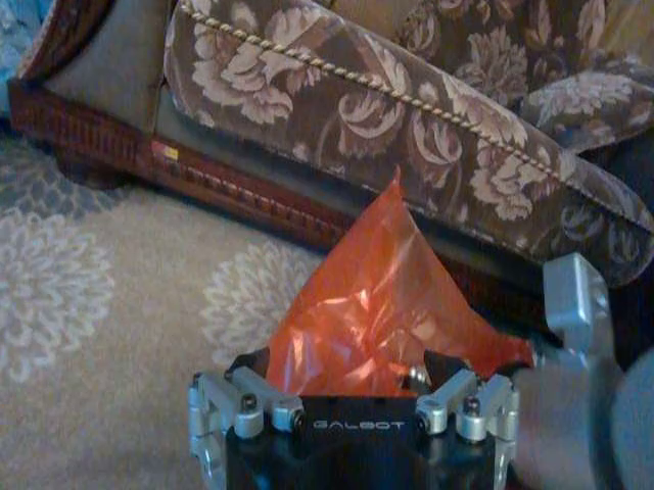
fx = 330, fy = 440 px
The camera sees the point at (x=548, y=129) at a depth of 110.4 cm.
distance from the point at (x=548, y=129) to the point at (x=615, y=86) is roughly 23.4 cm
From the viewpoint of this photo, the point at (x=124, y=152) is 74.2 cm away.
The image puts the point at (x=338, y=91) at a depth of 65.9 cm.
